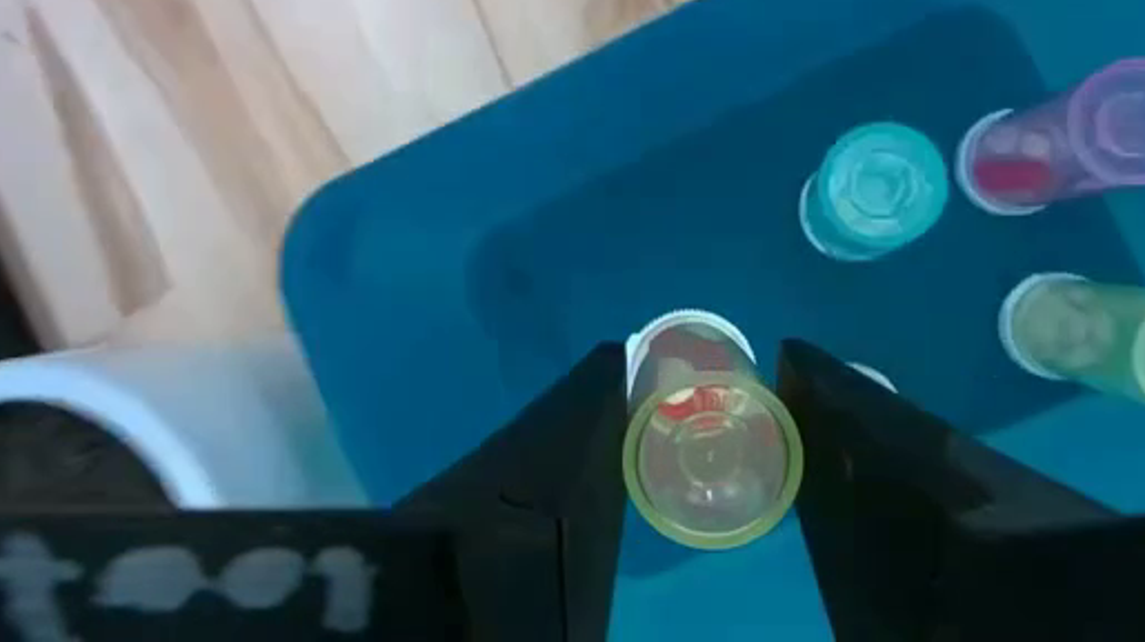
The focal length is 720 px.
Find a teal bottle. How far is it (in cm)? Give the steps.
Position in the image: (877, 194)
Edge pixels: (827, 148), (916, 238)
Size in the image = √((916 - 827)² + (238 - 148)²) = 127 px
Real size ≈ 2.2 cm
Distance from the camera = focal length · real size / size in the image = 720 · 2.2 / 127 = 12.5 cm
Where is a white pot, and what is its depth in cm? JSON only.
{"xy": [63, 440], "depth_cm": 14.4}
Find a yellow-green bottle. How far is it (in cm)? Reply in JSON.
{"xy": [710, 460], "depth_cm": 8.6}
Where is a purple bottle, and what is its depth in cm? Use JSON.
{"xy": [1086, 132], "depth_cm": 12.3}
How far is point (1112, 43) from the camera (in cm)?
15.8
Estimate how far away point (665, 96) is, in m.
0.18
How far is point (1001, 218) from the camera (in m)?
0.18
